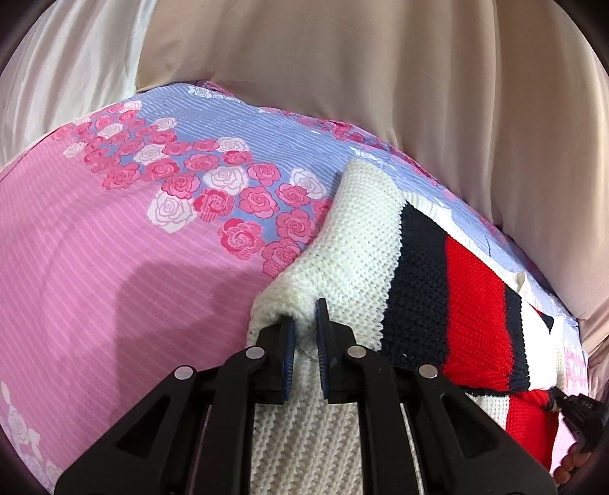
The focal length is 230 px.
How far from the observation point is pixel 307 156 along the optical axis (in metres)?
0.22

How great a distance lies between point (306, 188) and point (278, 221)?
5.0cm

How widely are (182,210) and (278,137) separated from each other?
0.14m

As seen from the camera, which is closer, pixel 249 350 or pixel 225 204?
pixel 249 350

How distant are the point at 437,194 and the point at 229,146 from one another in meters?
0.32

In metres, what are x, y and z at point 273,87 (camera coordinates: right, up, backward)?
(-0.050, 0.262, -0.309)

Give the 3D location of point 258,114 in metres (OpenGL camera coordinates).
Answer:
(-0.057, 0.166, -0.248)

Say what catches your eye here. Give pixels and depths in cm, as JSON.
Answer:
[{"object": "knitted sweater", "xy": [362, 244], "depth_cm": 13.4}, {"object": "curtain", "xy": [381, 76], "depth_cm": 27.2}, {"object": "bedsheet", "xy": [114, 267], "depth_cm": 9.1}]

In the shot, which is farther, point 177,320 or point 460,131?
point 460,131

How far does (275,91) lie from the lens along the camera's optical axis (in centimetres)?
31.5

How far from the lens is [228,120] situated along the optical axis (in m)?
0.22

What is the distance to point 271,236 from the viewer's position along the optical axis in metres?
0.14

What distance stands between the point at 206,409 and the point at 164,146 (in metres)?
0.20

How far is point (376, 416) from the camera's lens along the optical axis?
4.7cm

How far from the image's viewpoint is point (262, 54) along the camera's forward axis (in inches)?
10.38

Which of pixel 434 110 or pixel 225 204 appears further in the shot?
pixel 434 110

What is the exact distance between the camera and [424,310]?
4.80 inches

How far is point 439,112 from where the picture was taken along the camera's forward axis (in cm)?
27.5
